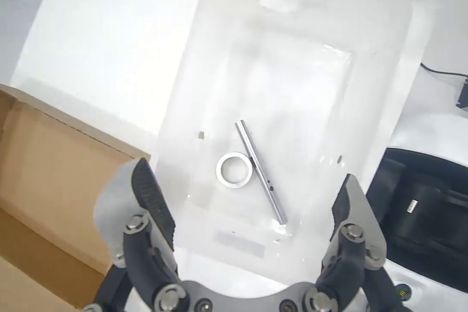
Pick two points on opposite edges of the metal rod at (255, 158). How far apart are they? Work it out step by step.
Real size: about 15.6 cm
Edge pixels: (238, 121), (284, 223)
Size in the image = sqrt((284 - 238)^2 + (223 - 121)^2) = 112 px
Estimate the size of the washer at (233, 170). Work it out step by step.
Real size: about 5.2 cm
Edge pixels: (215, 170), (252, 170)
Size in the image = 252 - 215 = 37 px
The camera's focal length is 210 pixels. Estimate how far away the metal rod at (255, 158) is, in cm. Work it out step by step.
Depth = focal length * real size / size in the image = 210 * 15.6 / 112 = 29.2 cm
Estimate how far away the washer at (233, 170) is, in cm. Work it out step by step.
Depth = focal length * real size / size in the image = 210 * 5.2 / 37 = 29.5 cm
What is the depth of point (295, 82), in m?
0.28
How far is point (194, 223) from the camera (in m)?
0.30
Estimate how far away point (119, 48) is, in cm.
30.5
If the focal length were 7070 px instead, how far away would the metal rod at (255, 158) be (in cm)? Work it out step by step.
Depth = focal length * real size / size in the image = 7070 * 15.6 / 112 = 984.8 cm
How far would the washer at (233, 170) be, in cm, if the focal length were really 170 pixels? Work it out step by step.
Depth = focal length * real size / size in the image = 170 * 5.2 / 37 = 23.9 cm
